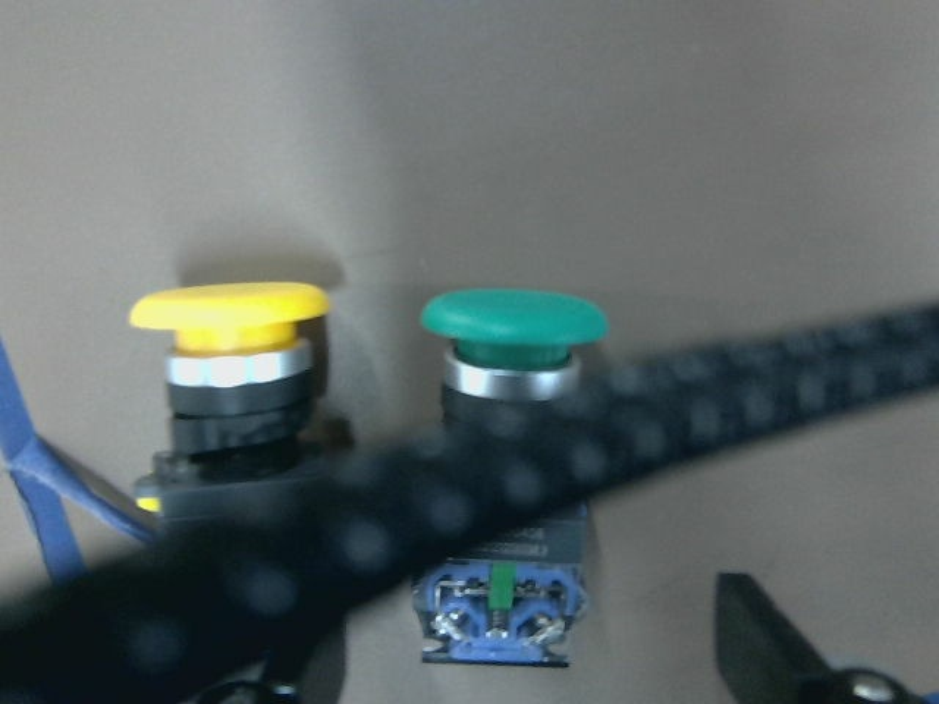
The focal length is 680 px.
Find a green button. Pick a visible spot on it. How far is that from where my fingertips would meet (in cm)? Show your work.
Where the fingertips would meet: pixel (526, 598), depth ≈ 16.0 cm
Green button: pixel (503, 329), depth ≈ 13.8 cm
Forward = object depth - fingertip depth = 13.8 - 16.0 = -2.2 cm
Right of the fingertips ≈ -0.6 cm
Down from the fingertips ≈ -6.3 cm
Straight-line distance = √(forward² + right² + down²) = √((-2.2)² + (-0.6)² + (-6.3)²) = 6.7 cm
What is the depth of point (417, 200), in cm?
15.8
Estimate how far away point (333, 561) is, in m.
0.127
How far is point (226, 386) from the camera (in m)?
0.135
